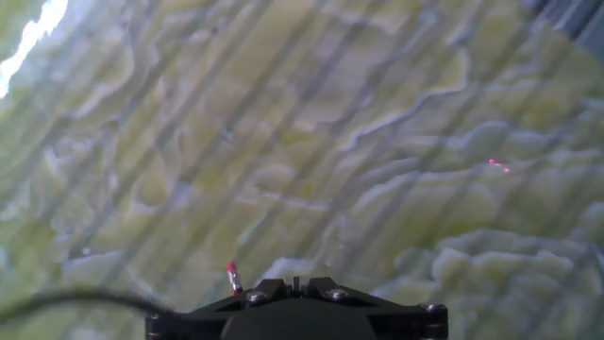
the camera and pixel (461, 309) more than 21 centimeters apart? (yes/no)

Yes

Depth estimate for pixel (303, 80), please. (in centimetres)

Estimated at 38.9 centimeters.

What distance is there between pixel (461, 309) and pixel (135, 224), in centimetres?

The distance is about 30.3 centimeters.

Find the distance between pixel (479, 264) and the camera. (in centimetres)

That's 38.3 centimeters.

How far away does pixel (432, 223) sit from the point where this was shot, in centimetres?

Estimated at 38.4 centimeters.

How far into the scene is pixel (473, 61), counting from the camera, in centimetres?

The depth is 38.7 centimeters.

